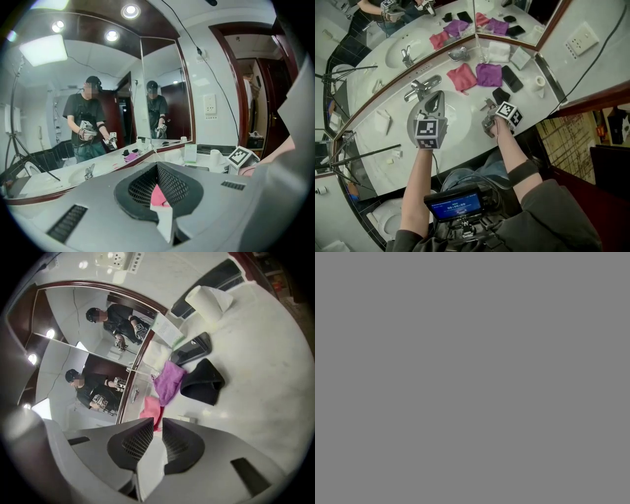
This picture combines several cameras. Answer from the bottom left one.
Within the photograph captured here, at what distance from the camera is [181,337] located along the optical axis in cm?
27.7

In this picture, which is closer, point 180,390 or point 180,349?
point 180,390

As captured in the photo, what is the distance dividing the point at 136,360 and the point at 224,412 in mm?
435

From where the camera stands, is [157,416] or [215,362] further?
[157,416]

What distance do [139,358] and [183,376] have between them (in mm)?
299

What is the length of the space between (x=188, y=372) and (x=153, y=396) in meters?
0.203

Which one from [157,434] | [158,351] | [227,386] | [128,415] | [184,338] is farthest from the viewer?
[128,415]

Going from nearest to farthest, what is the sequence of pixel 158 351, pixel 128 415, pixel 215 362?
pixel 215 362 < pixel 158 351 < pixel 128 415

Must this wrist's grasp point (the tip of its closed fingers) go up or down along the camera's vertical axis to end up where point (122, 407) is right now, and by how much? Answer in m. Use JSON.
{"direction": "down", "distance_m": 0.119}

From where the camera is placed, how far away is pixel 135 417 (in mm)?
444

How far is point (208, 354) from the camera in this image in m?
0.165

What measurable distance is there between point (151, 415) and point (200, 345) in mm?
298

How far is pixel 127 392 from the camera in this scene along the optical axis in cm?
42.6

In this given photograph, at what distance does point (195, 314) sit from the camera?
0.838ft

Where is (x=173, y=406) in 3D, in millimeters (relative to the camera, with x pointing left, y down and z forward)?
(-46, 82, 219)

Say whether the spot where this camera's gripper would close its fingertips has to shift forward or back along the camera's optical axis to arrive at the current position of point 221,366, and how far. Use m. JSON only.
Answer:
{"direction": "forward", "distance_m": 0.024}

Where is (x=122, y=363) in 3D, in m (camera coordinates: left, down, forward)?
(1.102, -0.505, 2.102)

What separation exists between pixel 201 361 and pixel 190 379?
0.147 ft

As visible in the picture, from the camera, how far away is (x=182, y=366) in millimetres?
240

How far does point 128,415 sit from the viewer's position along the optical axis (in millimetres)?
426

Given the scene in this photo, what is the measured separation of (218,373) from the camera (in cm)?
11.3

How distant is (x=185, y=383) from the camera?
15.0cm

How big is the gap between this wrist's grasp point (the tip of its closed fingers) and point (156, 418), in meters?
0.168

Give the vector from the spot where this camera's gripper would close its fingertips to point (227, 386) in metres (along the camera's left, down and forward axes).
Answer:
(-0.138, -0.040, 0.004)

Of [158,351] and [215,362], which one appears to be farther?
[158,351]

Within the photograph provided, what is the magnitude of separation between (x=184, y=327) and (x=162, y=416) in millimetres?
408

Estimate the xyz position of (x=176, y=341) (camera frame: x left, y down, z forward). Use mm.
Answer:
(-80, -172, 303)
